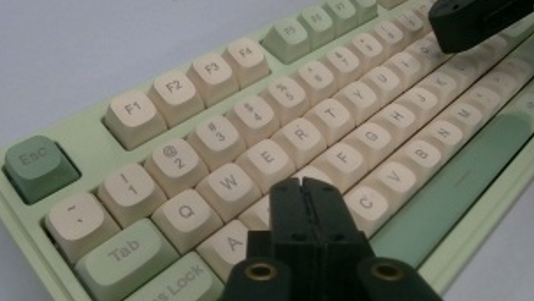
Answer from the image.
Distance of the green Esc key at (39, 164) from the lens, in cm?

12.6 centimetres

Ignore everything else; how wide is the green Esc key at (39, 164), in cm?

2.0 centimetres

